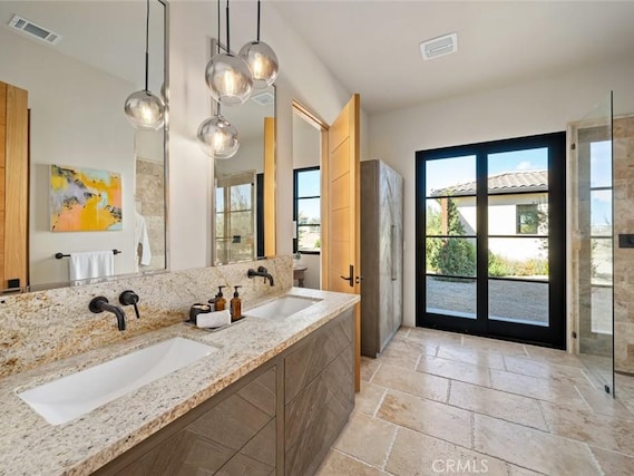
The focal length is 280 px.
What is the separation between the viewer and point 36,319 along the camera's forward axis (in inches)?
36.8

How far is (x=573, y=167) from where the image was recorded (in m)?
3.10

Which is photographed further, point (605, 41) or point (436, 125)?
point (436, 125)

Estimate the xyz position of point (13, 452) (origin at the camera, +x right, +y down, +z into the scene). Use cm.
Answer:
(-62, 44, 56)

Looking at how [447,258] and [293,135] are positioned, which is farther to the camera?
[447,258]

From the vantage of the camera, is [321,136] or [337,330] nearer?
[337,330]

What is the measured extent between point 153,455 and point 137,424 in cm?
12

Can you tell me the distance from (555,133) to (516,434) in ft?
10.3

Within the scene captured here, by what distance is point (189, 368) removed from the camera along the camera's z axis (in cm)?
93

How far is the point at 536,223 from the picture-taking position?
3344mm

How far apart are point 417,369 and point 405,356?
0.29m

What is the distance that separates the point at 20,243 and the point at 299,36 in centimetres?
251

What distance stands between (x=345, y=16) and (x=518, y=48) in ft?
5.70

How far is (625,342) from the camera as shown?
2.74m

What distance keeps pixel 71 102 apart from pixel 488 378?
3.45 m

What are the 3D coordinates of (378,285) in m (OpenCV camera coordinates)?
(0.66, 0.52, 3.04)

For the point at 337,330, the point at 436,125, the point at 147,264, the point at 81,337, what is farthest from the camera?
the point at 436,125

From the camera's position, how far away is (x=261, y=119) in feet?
6.67

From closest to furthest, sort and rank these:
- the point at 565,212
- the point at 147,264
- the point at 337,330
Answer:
the point at 147,264 < the point at 337,330 < the point at 565,212

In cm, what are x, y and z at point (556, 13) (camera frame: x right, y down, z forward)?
(191, -178, 226)

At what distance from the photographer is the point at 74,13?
1081 millimetres

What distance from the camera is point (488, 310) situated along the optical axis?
3548mm

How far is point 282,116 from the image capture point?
2202 millimetres
